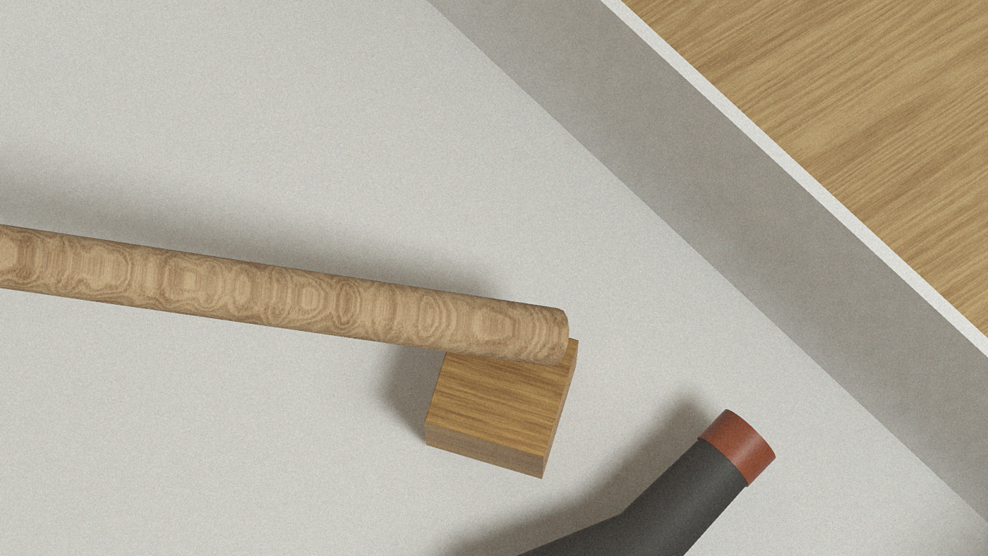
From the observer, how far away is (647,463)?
1.60 m

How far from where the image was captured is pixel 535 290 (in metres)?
1.62

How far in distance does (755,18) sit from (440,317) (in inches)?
9.42

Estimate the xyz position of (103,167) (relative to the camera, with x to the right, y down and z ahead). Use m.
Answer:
(-0.174, -0.049, 1.629)

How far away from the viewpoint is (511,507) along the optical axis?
5.228ft

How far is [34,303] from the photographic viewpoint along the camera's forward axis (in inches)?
63.57

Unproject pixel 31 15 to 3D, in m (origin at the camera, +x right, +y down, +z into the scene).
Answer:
(-0.208, -0.118, 1.645)

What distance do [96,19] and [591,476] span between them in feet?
1.00

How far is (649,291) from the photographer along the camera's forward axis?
5.301ft

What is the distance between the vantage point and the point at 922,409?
152.6cm

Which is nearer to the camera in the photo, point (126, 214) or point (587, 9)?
point (587, 9)

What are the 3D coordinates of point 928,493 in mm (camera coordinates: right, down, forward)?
(189, 94, 1595)

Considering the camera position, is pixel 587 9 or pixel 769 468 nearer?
pixel 587 9

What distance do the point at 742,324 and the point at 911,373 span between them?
0.13 meters

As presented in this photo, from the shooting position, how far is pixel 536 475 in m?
1.59

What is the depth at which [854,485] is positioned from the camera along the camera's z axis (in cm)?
159.6

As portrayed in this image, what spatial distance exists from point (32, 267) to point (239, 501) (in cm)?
21.0

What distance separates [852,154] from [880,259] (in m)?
0.24

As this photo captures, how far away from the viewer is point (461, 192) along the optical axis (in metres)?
1.63

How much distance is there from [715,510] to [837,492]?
74 millimetres
